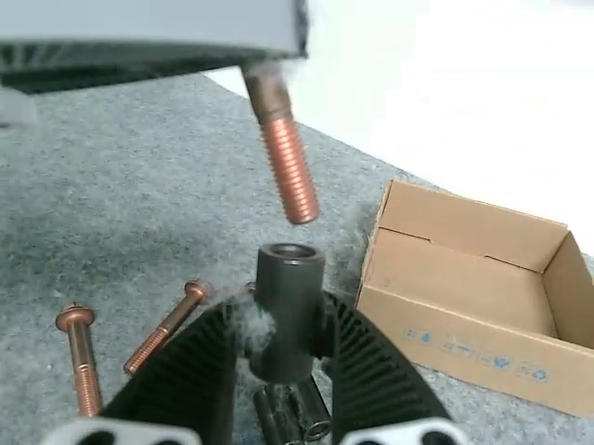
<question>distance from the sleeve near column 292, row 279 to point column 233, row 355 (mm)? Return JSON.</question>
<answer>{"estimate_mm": 23}</answer>
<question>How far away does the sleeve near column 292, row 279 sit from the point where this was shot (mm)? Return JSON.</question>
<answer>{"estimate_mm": 108}</answer>
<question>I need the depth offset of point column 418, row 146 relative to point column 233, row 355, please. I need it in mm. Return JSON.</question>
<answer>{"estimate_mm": 397}</answer>
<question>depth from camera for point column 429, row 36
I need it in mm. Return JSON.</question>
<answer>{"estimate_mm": 443}</answer>
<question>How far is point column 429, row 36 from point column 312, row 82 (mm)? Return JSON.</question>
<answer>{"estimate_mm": 170}</answer>
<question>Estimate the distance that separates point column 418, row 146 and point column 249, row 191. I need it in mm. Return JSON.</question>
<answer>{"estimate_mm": 223}</answer>
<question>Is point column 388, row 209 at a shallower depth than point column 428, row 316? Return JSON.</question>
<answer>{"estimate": false}</answer>
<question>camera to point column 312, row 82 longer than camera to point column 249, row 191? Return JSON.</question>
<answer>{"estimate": true}</answer>
